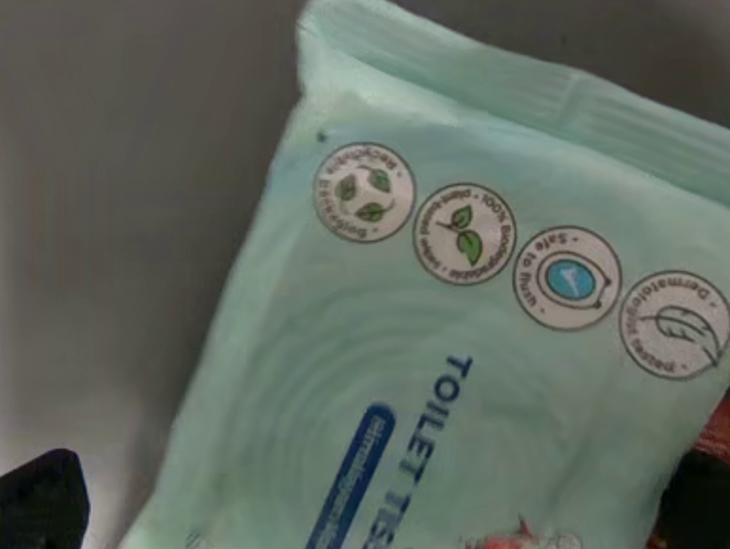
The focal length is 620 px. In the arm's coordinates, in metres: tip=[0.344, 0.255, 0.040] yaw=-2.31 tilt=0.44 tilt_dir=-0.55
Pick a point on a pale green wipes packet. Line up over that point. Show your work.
Pale green wipes packet: at (528, 243)
Spot straight below the gripper: (364, 486)
Offset right in the picture ≈ 0.024 m
Offset up in the picture ≈ 0.038 m
Picture right, in the arm's axes = (cos(yaw), sin(yaw)) = (cos(-2.31), sin(-2.31)) = (-0.674, -0.739)
Picture up, in the arm's axes = (-sin(yaw), cos(yaw)) = (0.739, -0.674)
Move = offset right · picture right + offset up · picture up = 0.024 · (-0.674, -0.739) + 0.038 · (0.739, -0.674) = (0.012, -0.043) m
Goal = tip + move = (0.344, 0.255) + (0.012, -0.043) = (0.356, 0.212) m
Distance to move = √(0.012² + (-0.043)²) = 0.045 m
Lined up already (within 0.02 m)? 0.045 ≥ 0.02, so no
